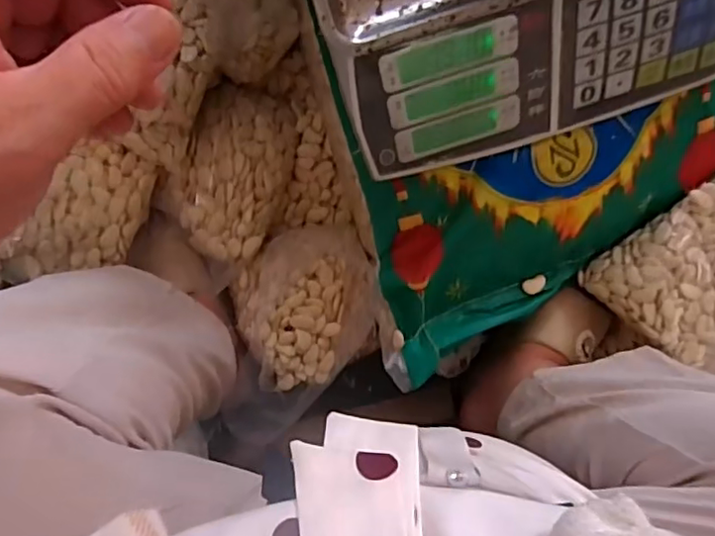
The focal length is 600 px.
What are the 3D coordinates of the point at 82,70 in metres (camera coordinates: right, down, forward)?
(-0.073, -0.052, 0.160)

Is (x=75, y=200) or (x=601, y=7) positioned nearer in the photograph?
(x=601, y=7)

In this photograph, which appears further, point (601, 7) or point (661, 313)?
point (661, 313)

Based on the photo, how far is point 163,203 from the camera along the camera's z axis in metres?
0.576

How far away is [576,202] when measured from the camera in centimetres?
53.6

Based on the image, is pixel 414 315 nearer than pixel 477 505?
No

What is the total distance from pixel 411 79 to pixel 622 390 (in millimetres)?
318

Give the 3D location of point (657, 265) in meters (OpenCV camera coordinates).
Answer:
(0.282, -0.002, 0.568)

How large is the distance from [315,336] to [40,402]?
1.080ft

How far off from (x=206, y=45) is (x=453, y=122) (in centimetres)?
20.8

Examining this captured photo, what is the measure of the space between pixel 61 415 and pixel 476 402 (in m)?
0.446

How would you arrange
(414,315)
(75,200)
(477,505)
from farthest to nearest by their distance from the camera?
1. (414,315)
2. (75,200)
3. (477,505)

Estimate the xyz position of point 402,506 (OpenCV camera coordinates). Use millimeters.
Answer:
(16, 83, 208)

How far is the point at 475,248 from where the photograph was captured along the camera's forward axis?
542 mm

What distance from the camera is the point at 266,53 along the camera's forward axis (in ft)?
1.809

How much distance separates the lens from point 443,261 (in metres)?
0.537

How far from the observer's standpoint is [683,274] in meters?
0.570

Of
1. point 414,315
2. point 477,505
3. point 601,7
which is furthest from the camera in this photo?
point 414,315

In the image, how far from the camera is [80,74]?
0.523 feet

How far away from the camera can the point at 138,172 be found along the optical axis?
0.536 m

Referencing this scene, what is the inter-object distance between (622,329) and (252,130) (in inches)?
17.57

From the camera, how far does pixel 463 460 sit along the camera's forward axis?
32.6cm
